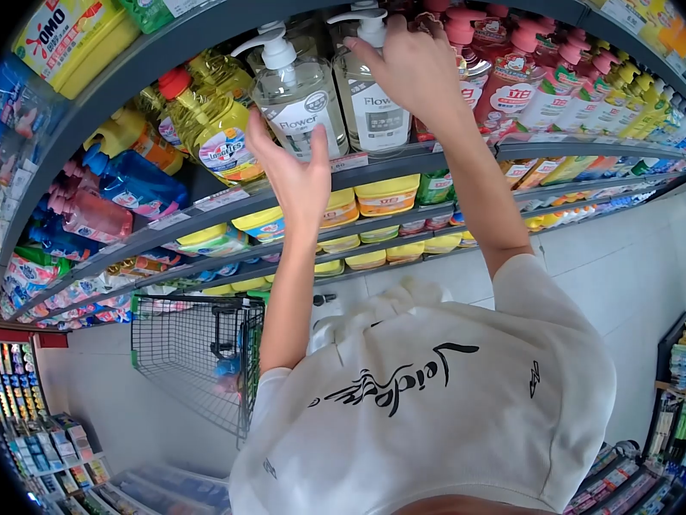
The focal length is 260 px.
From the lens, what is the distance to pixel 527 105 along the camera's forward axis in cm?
28.1

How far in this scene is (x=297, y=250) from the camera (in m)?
0.30

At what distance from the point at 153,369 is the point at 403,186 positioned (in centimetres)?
133.4

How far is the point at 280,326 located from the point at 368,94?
317 millimetres

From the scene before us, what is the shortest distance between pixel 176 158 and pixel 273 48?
357 mm

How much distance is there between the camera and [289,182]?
0.27 m

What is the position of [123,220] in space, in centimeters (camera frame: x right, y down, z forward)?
(-52.3, -8.8, 45.9)

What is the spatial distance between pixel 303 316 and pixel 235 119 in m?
0.28

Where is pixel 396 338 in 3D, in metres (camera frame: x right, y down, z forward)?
(0.082, 0.126, 0.392)

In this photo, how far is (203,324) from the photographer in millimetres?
1271

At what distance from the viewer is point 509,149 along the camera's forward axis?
1.290ft

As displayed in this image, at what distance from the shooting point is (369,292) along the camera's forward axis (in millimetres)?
1449

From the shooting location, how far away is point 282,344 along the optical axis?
1.154ft

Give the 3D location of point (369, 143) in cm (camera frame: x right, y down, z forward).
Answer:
(3.7, -16.7, 35.8)

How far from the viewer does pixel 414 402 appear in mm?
217

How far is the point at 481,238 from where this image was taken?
330mm
